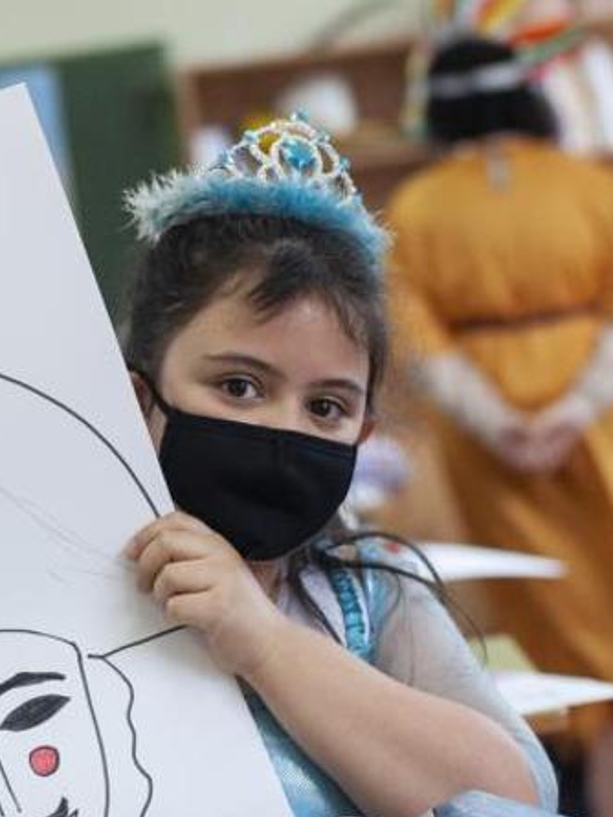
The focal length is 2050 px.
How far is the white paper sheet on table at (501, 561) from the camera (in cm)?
223.6
